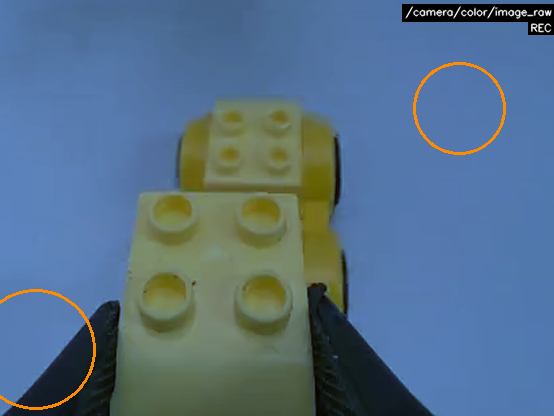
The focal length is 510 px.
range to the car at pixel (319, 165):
17 centimeters
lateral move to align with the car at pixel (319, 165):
3 centimeters right
